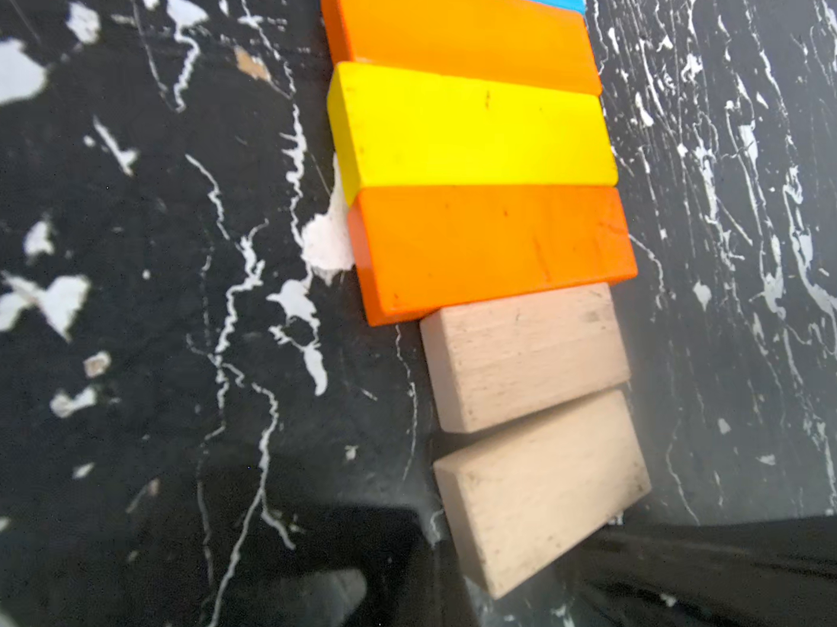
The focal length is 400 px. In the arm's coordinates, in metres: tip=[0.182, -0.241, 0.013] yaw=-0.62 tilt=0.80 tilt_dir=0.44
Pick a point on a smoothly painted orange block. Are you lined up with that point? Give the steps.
Smoothly painted orange block: at (449, 246)
Going straight down, the gripper lands at: (426, 556)
Offset right in the picture ≈ -0.003 m
Offset up in the picture ≈ 0.071 m
Picture right, in the arm's axes = (cos(yaw), sin(yaw)) = (cos(-0.62), sin(-0.62)) = (0.814, -0.581)
Picture up, in the arm's axes = (-sin(yaw), cos(yaw)) = (0.581, 0.814)
Move = offset right · picture right + offset up · picture up = -0.003 · (0.814, -0.581) + 0.071 · (0.581, 0.814) = (0.039, 0.060) m
Goal = tip + move = (0.182, -0.241) + (0.039, 0.060) = (0.221, -0.181) m
Distance to move = √(0.039² + 0.060²) = 0.072 m
Lined up (within 0.02 m)? 0.072 ≥ 0.02, so no
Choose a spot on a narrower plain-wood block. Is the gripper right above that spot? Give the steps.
Narrower plain-wood block: at (536, 485)
Going straight down, the gripper lands at: (426, 556)
Offset right in the picture ≈ 0.021 m
Offset up in the picture ≈ 0.017 m
Picture right, in the arm's axes = (cos(yaw), sin(yaw)) = (cos(-0.62), sin(-0.62)) = (0.814, -0.581)
Picture up, in the arm's axes = (-sin(yaw), cos(yaw)) = (0.581, 0.814)
Move = offset right · picture right + offset up · picture up = 0.021 · (0.814, -0.581) + 0.017 · (0.581, 0.814) = (0.027, 0.002) m
Goal = tip + move = (0.182, -0.241) + (0.027, 0.002) = (0.209, -0.239) m
Distance to move = √(0.027² + 0.002²) = 0.027 m
Lined up (within 0.02 m)? 0.027 ≥ 0.02, so no
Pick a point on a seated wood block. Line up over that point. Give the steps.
Seated wood block: at (421, 128)
Going straight down, the gripper lands at: (426, 556)
Offset right in the picture ≈ -0.011 m
Offset up in the picture ≈ 0.098 m
Picture right, in the arm's axes = (cos(yaw), sin(yaw)) = (cos(-0.62), sin(-0.62)) = (0.814, -0.581)
Picture up, in the arm's axes = (-sin(yaw), cos(yaw)) = (0.581, 0.814)
Move = offset right · picture right + offset up · picture up = -0.011 · (0.814, -0.581) + 0.098 · (0.581, 0.814) = (0.048, 0.086) m
Goal = tip + move = (0.182, -0.241) + (0.048, 0.086) = (0.230, -0.155) m
Distance to move = √(0.048² + 0.086²) = 0.098 m
Already lined up (within 0.02 m)? 0.098 ≥ 0.02, so no
